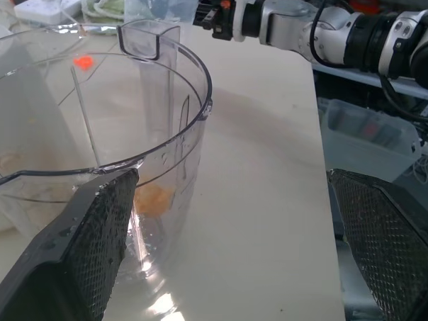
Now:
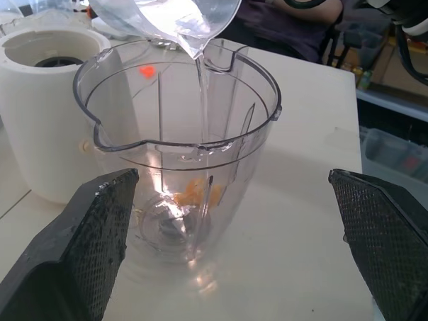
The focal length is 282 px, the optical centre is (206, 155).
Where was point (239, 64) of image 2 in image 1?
[169, 50]
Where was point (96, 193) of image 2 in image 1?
on the gripper
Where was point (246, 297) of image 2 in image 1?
[210, 307]
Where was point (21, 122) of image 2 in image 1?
out of view
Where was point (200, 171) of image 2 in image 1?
hidden
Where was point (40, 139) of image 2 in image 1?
out of view
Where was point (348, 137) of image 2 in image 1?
[307, 114]
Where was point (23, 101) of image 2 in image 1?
out of view
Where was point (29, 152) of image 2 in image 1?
out of view
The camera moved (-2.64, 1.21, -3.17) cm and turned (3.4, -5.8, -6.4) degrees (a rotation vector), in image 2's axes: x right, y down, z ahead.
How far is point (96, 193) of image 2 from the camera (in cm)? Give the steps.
In image 1: it moves with the camera, so can't triangulate
Estimated depth ≈ 7.2 cm
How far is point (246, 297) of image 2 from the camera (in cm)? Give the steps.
In image 1: (210, 307)
Lens distortion: small
Without the rotation = (210, 307) rotated by (-3.4, 5.8, 6.4) degrees = (221, 331)
Disparity in y = 331 − 297 = 34 px
Pixels from centre = 331 − 155 = 176 px
Depth = (focal length × move down − pixels from centre × move ahead) ÷ disparity = (282 × 1.21 − 176 × (-3.17)) ÷ 34 = (341.22 − (-557.92)) ÷ 34 = 899.14 ÷ 34 = 26.4 cm
